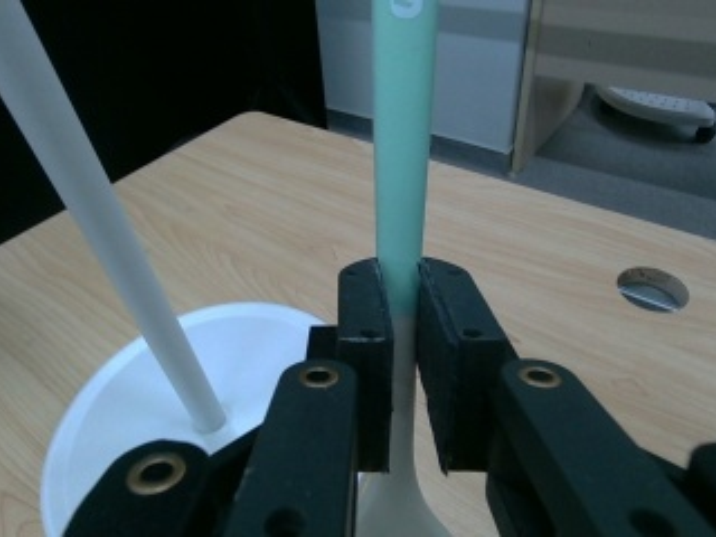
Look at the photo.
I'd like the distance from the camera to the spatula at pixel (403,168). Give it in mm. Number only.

87

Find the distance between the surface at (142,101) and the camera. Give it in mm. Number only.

1519

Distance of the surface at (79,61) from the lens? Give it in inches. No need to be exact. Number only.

52

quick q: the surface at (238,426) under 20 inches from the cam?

yes

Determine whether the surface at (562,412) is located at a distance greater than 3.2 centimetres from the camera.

yes

